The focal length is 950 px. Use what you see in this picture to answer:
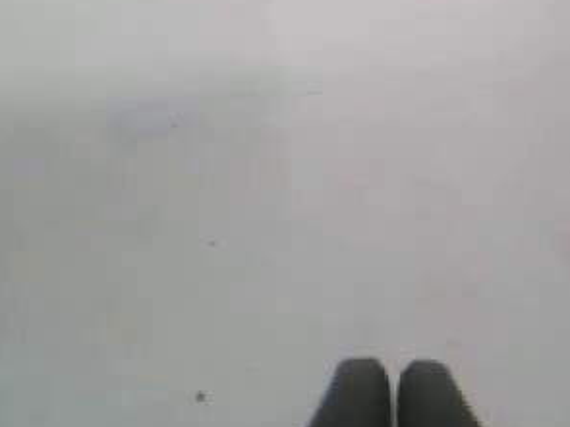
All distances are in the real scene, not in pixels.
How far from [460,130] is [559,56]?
97 mm

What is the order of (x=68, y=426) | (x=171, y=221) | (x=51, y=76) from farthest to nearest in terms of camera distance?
(x=51, y=76), (x=171, y=221), (x=68, y=426)

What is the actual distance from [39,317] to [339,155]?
159mm

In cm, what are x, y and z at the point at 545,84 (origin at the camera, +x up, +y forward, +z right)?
(7.0, 50.3, 14.1)

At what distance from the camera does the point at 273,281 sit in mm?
396

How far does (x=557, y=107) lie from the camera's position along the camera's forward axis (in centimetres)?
48.5

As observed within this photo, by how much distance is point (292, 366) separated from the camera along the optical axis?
1.174ft

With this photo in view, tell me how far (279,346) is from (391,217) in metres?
0.090

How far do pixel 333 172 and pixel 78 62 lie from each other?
189 millimetres

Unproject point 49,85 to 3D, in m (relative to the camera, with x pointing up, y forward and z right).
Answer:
(0.071, 0.540, -0.129)

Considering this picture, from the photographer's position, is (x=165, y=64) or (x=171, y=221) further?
(x=165, y=64)

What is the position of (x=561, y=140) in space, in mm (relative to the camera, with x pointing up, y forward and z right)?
(36, 461, 137)

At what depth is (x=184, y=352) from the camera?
0.369 metres

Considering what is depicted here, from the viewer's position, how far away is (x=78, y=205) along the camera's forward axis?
45.0 cm

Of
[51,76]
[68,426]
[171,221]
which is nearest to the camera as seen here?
[68,426]

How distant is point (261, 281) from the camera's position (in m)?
0.397

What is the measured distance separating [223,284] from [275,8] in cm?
25.7

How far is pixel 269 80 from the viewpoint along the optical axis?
529 millimetres

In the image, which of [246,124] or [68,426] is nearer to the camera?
[68,426]

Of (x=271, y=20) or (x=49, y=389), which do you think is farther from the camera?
(x=271, y=20)

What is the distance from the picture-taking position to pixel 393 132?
1.567 feet

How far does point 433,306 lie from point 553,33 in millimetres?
244

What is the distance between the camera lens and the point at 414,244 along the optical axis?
1.337 feet
